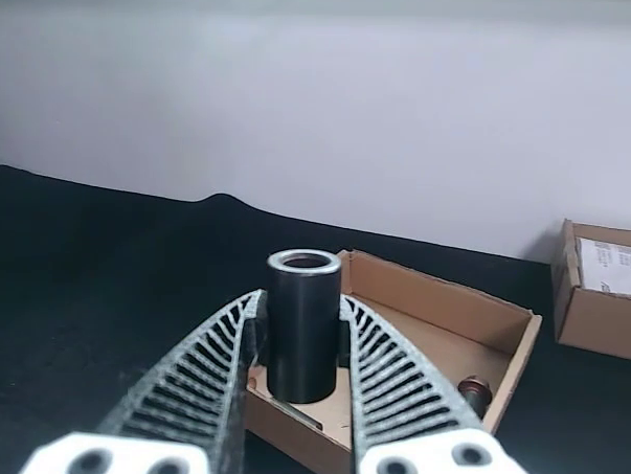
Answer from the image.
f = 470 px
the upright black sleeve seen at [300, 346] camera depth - 0.121 metres
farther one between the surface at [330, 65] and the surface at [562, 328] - The surface at [330, 65]
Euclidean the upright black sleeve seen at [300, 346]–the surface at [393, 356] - 0.027 metres
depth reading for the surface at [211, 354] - 0.105 metres
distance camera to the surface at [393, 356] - 0.104 metres
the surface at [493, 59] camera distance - 0.383 metres
